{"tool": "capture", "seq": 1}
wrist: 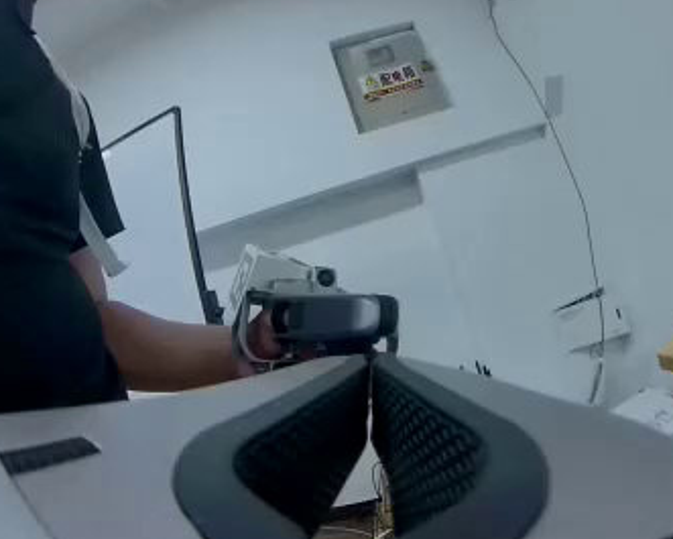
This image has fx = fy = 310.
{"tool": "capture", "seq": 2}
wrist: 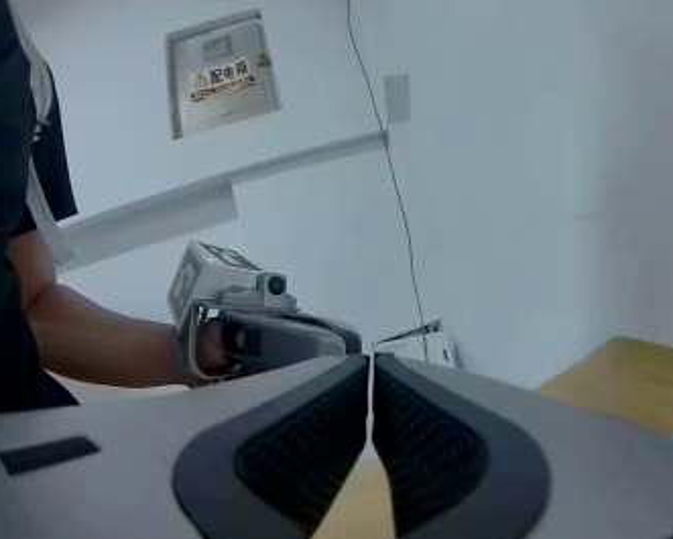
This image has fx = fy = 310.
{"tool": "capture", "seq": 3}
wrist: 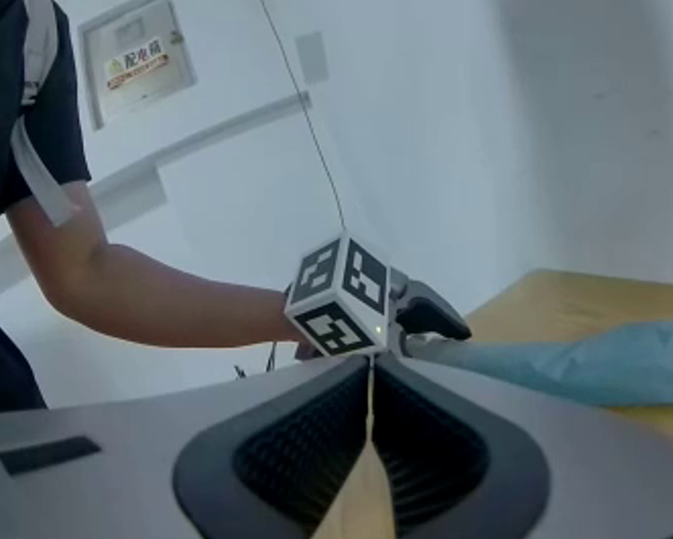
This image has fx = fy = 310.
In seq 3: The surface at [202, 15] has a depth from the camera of 94 cm.
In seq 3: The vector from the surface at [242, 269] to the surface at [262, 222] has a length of 19 cm.
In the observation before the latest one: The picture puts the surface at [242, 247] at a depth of 120 cm.
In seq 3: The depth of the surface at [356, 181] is 112 cm.
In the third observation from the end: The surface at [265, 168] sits 129 cm from the camera.
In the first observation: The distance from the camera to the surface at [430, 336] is 125 cm.
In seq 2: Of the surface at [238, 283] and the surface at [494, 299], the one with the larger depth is the surface at [494, 299].
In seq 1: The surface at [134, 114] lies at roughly 145 cm from the camera.
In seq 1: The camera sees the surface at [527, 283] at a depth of 114 cm.
